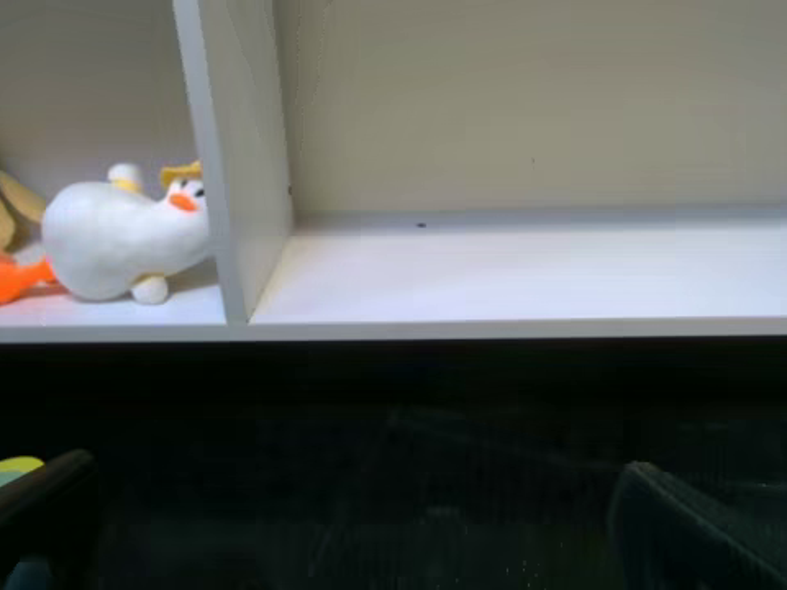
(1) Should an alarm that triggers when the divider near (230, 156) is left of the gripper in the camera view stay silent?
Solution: no
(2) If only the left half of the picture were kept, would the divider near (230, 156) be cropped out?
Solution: no
